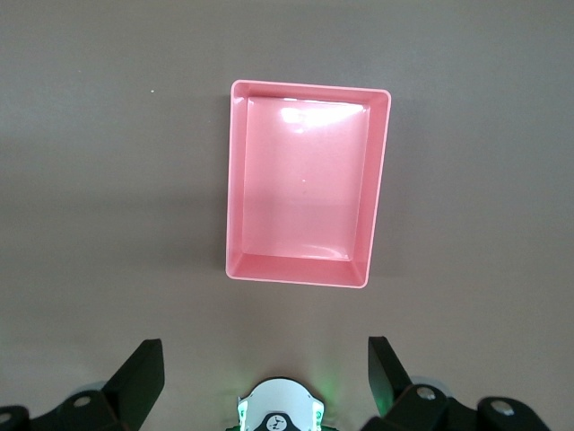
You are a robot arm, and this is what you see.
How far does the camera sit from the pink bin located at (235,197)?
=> Roughly 60.7 cm
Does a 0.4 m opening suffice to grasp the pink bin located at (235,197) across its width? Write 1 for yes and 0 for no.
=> 1
